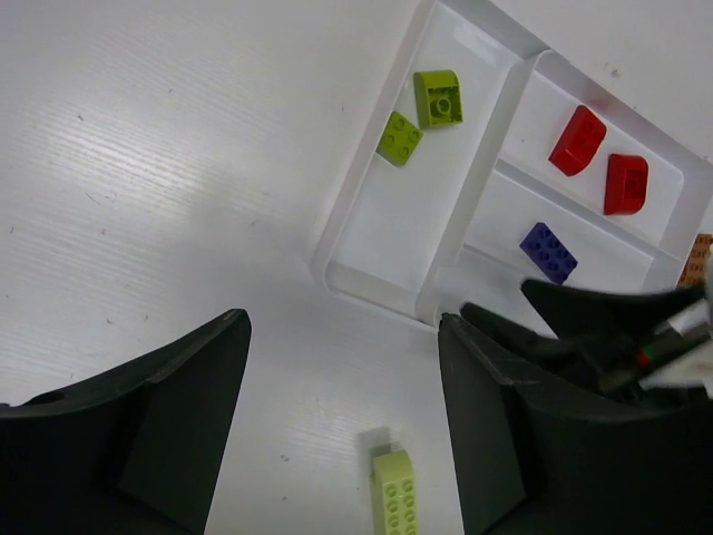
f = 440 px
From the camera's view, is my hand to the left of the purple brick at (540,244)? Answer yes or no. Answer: yes
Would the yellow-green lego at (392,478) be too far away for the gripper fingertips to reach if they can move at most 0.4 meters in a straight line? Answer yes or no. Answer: no
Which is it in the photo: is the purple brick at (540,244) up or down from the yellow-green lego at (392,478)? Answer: up
